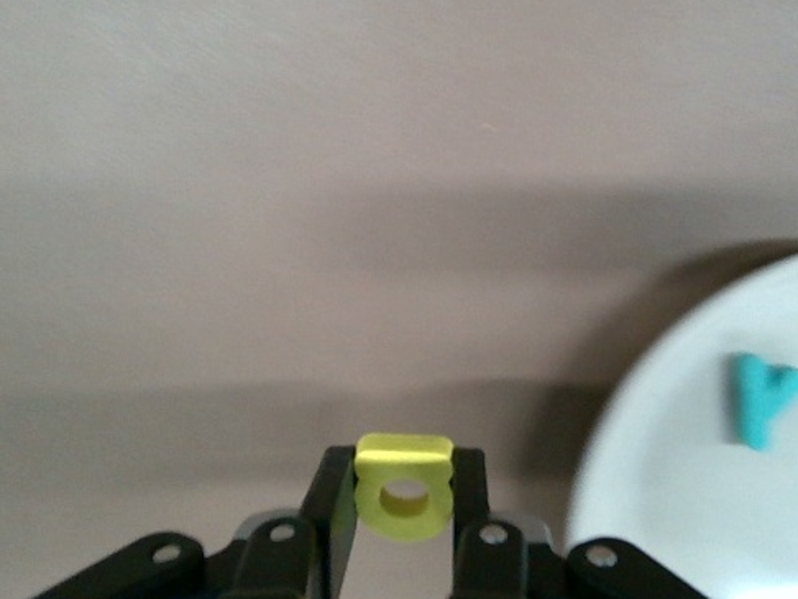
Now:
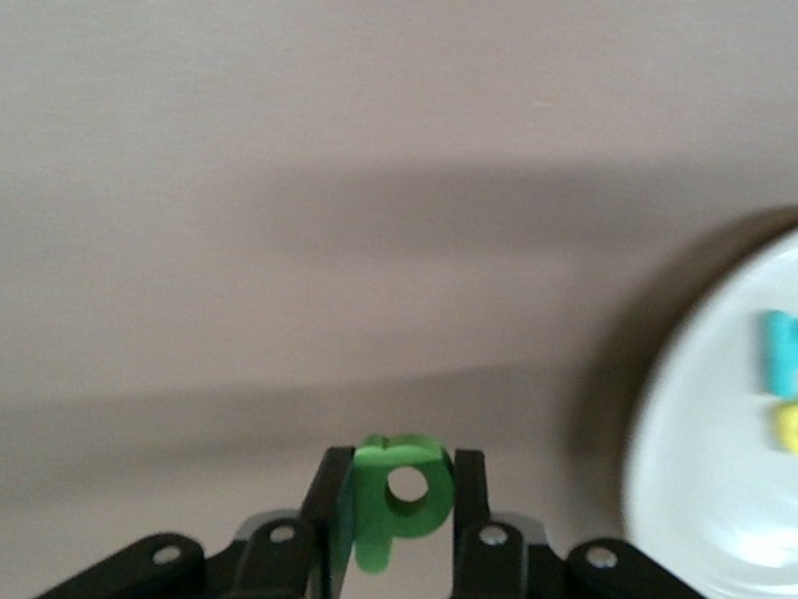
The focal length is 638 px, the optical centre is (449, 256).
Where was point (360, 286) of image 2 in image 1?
[299, 302]
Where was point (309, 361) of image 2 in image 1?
[246, 376]
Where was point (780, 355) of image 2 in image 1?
[751, 402]
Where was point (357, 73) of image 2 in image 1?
[298, 85]
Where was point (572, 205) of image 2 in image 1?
[524, 230]
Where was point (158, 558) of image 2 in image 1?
on the gripper
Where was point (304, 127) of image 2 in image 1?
[244, 138]
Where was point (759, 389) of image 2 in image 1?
[727, 435]
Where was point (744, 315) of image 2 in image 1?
[711, 355]
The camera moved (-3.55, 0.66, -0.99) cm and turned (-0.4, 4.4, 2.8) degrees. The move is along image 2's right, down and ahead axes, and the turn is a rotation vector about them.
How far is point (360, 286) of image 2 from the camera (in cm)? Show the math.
In image 1: (299, 302)
Lens distortion: small
With the camera's turn undone = (299, 302) rotated by (0.4, -4.4, -2.8) degrees = (249, 307)
Shift in x = 249 - 360 = -111 px
Pixels from centre = 249 - 449 = -200 px
Depth = (focal length * move right - pixels from centre * move ahead) / shift = (638 * (-3.55) - (-200) * (-0.99)) / (-111) = (-2264.9 - 198) / (-111) = -2462.9 / (-111) = 22.2 cm
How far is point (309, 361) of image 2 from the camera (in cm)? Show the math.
In image 1: (246, 376)
Lens distortion: small
With the camera's turn undone = (246, 376) rotated by (0.4, -4.4, -2.8) degrees = (197, 386)
Shift in x = 197 - 309 = -112 px
Pixels from centre = 197 - 449 = -252 px
Depth = (focal length * move right - pixels from centre * move ahead) / shift = (638 * (-3.55) - (-252) * (-0.99)) / (-112) = (-2264.9 - 249.48) / (-112) = -2514.38 / (-112) = 22.4 cm
